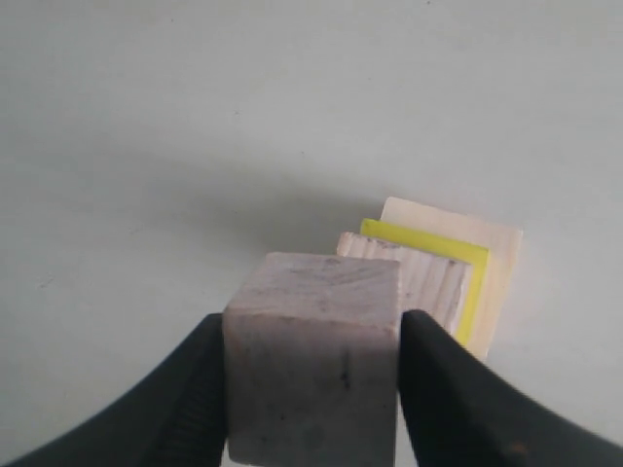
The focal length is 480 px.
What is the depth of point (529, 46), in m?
0.346
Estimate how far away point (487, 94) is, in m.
0.354
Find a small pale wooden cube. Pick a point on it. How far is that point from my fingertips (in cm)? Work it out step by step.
Where the fingertips would meet: pixel (316, 349), depth ≈ 12.0 cm
Small pale wooden cube: pixel (312, 321), depth ≈ 9.8 cm
Forward = object depth - fingertip depth = 9.8 - 12.0 = -2.2 cm
Right of the fingertips ≈ -0.1 cm
Down from the fingertips ≈ -1.2 cm
Distance = sqrt(forward^2 + right^2 + down^2) = sqrt((-2.2)^2 + (-0.1)^2 + (-1.2)^2) = 2.5 cm
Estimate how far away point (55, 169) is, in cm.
50.6
